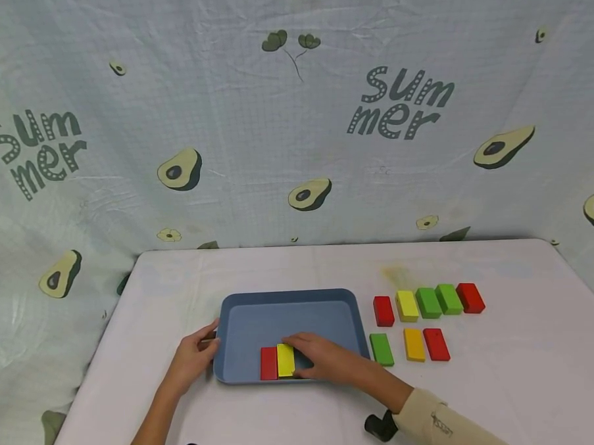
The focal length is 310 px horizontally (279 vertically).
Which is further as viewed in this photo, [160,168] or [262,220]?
[262,220]

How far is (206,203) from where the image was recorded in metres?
0.66

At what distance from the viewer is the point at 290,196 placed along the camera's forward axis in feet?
2.25

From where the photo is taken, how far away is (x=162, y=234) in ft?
2.38

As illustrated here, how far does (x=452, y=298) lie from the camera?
65.3 cm

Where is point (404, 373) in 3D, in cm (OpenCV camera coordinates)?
(18.4, 29.0, 56.2)

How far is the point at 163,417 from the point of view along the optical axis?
433 millimetres

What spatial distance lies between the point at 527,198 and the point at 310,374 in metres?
0.60

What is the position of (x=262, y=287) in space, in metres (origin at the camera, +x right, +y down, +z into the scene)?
(-0.076, 0.158, 0.685)

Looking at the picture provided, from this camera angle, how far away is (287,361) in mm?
557

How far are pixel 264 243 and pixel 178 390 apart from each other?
1.328ft

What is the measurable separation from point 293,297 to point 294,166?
0.30 metres

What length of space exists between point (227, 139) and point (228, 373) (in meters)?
0.47

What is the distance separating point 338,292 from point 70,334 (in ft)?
1.66

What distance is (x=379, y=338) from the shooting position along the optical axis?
0.60 m

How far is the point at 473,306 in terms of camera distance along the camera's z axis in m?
0.64

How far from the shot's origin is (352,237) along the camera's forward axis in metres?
0.79

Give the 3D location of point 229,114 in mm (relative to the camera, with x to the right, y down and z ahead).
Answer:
(-116, -205, 531)

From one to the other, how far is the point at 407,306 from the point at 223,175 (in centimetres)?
46.1

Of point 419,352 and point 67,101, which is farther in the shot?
point 419,352

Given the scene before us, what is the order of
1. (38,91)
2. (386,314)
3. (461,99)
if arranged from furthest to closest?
1. (386,314)
2. (461,99)
3. (38,91)

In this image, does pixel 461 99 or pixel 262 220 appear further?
pixel 262 220

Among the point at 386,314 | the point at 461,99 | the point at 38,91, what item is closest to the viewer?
the point at 38,91
